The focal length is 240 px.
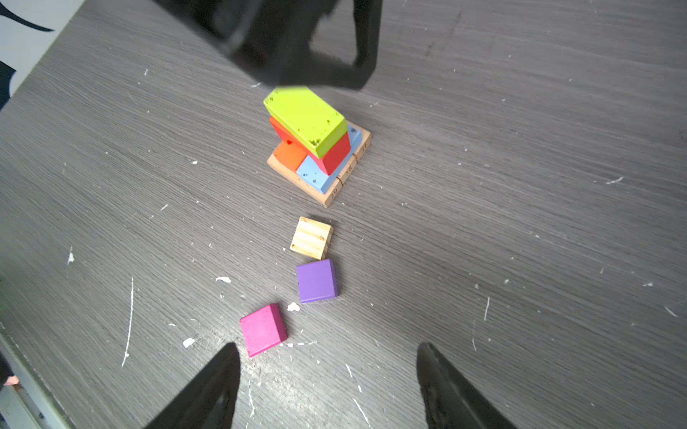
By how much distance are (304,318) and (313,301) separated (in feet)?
0.069

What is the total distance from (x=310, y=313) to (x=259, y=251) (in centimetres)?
7.4

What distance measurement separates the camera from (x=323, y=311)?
206 millimetres

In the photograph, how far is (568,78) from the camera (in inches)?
8.40

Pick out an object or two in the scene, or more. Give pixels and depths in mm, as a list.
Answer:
- lime-green block (304, 121): 169 mm
- tan cube (311, 238): 210 mm

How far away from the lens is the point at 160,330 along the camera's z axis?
0.232 meters

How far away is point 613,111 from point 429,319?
0.221 metres

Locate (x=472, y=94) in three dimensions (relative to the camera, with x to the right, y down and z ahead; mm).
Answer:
(135, -107, 228)

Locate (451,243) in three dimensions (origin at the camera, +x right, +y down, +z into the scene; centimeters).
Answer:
(10.0, 2.1, 19.8)

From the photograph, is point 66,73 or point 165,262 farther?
point 66,73

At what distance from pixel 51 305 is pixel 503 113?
19.86 inches

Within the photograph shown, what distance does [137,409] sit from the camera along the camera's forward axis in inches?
8.53

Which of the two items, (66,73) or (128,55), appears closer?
(128,55)

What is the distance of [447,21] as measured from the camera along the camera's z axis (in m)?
0.255

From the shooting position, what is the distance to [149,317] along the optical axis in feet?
0.781

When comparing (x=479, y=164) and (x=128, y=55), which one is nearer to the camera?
(x=479, y=164)

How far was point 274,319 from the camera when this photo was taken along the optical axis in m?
0.200

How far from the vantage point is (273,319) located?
19.8cm
